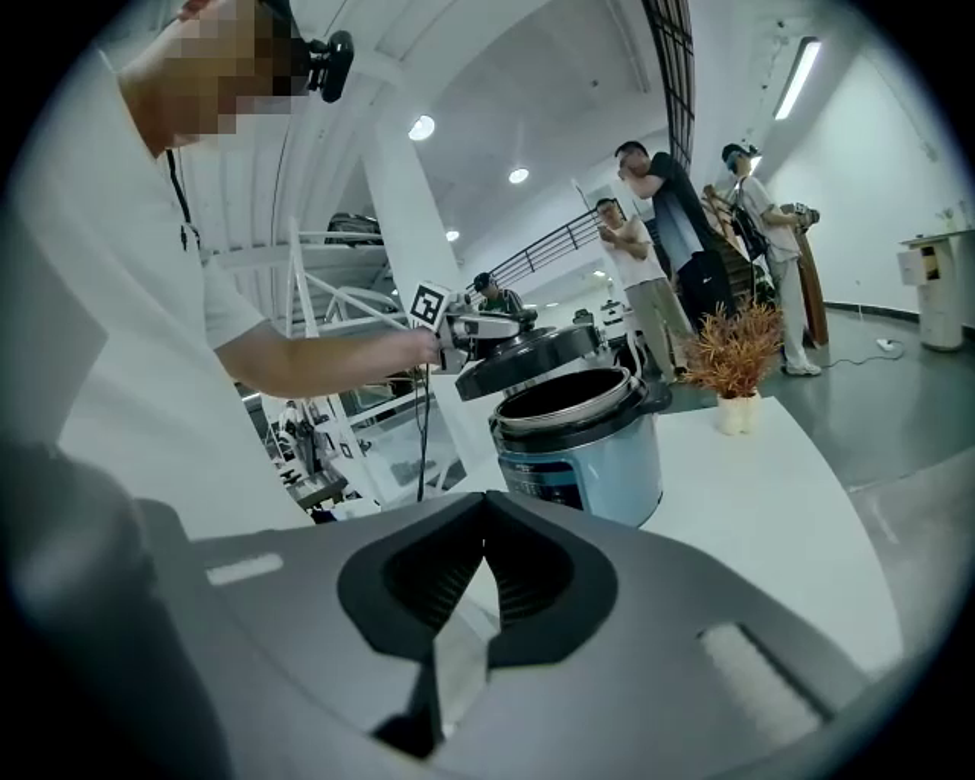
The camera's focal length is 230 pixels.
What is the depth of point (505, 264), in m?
6.499
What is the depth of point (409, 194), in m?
0.986
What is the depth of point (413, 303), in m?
0.355
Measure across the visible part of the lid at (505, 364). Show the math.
Actual size ≈ 19.7 cm
Edges: (455, 385), (593, 328)
Size in the image = sqrt((593 - 455)^2 + (385 - 328)^2) = 149 px
